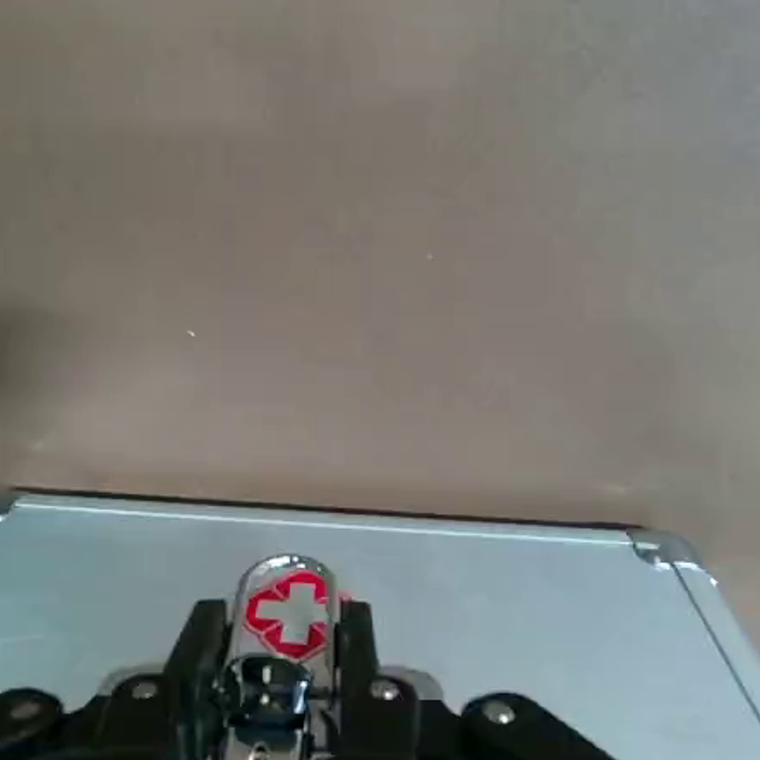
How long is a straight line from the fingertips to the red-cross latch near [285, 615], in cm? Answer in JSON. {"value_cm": 0.6}
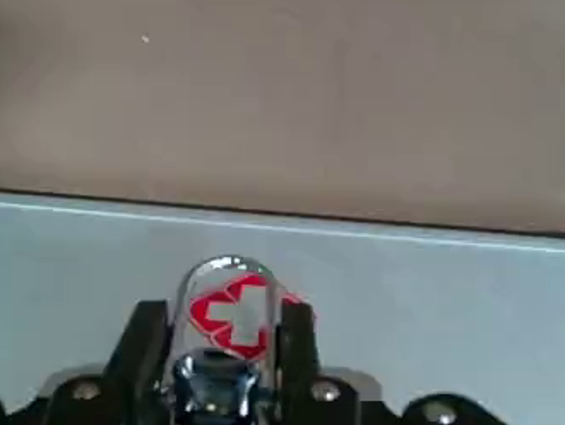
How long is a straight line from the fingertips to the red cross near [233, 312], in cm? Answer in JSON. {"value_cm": 0.9}
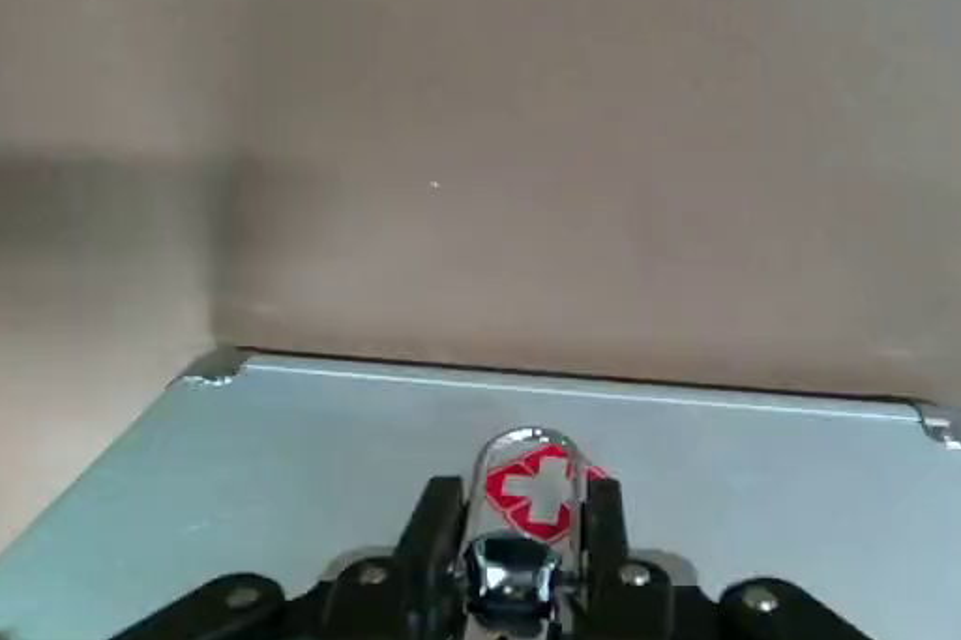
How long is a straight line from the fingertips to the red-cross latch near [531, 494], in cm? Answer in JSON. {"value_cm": 0.7}
